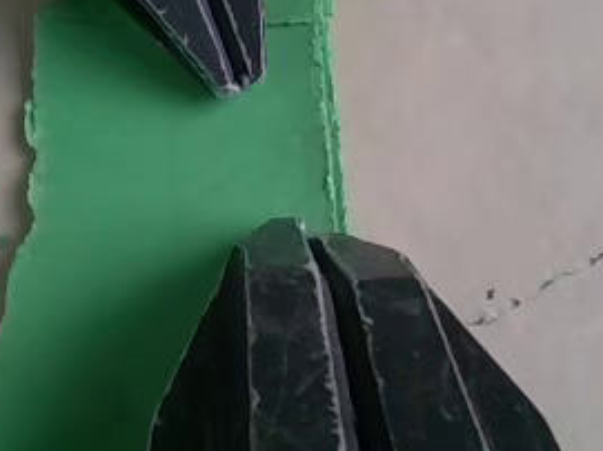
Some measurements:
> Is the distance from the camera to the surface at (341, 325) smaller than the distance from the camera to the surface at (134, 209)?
Yes.
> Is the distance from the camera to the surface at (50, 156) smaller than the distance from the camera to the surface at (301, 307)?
No.
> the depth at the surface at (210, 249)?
0.109 m.
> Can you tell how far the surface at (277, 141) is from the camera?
0.113 m.
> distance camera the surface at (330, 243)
0.098 m.
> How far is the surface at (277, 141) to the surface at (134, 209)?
0.020 m.
